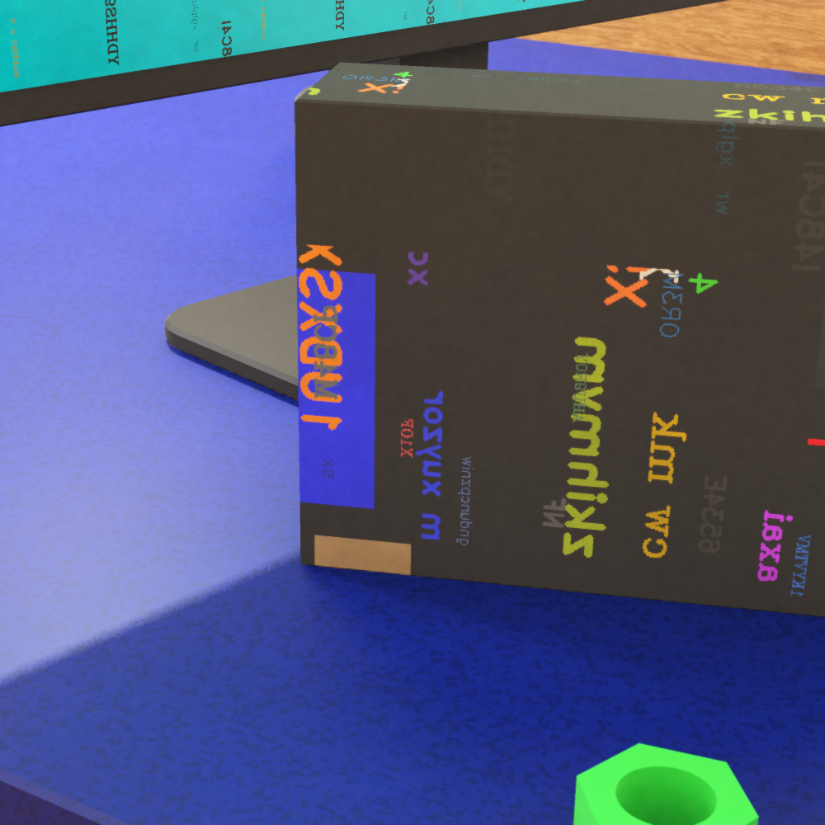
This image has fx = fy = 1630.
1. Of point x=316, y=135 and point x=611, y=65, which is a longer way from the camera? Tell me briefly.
Of point x=316, y=135 and point x=611, y=65, the one sitting further away is point x=611, y=65.
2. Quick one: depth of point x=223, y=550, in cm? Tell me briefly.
Point x=223, y=550 lies at roughly 55.0 centimeters from the camera.
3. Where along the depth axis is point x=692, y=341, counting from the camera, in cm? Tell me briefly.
The distance from the camera to point x=692, y=341 is 48.7 centimeters.
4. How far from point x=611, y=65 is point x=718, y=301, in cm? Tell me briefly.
From point x=718, y=301 to point x=611, y=65 it is 89.0 centimeters.
